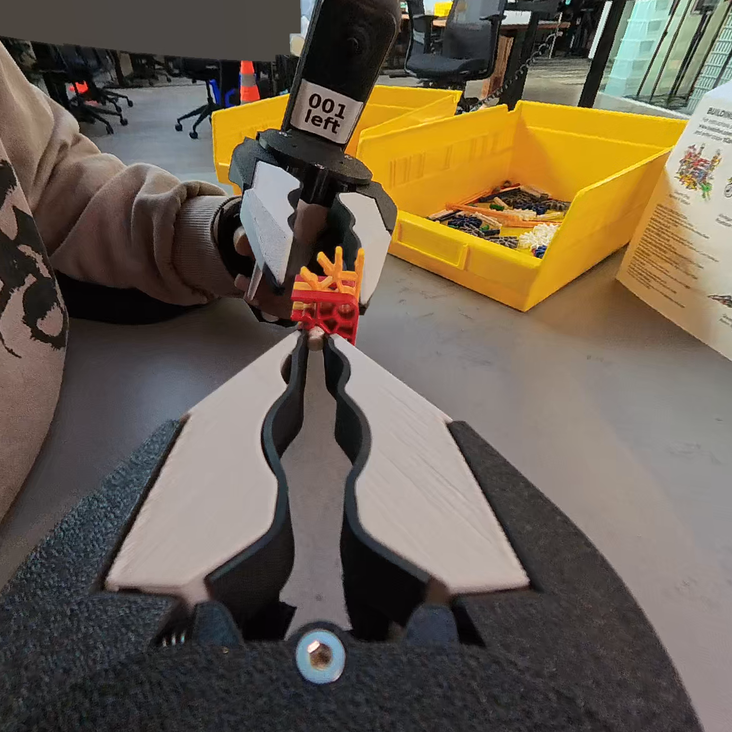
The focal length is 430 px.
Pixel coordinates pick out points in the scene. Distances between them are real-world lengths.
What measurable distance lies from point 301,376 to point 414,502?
5.1cm

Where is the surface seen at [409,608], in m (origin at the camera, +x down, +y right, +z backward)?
(0.039, 0.006, -0.068)

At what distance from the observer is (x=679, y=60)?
464.7 centimetres

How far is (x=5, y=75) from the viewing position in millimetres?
282

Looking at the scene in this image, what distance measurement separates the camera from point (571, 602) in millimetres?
64

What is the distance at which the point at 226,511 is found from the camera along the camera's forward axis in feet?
0.235

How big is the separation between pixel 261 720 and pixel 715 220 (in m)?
0.414

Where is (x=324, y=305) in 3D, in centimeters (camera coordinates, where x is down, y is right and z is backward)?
(-2.1, -1.6, -15.3)

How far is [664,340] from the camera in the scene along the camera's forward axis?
14.06 inches

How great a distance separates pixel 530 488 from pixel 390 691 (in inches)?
1.85

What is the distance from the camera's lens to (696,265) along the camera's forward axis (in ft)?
1.162

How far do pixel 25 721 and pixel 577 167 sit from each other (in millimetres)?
648

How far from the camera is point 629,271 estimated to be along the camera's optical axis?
414mm

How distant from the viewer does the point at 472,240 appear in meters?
0.365

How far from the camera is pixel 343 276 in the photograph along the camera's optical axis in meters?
0.154

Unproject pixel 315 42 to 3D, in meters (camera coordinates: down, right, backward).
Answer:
(-0.175, -0.029, -0.238)

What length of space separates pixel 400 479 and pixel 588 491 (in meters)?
0.200
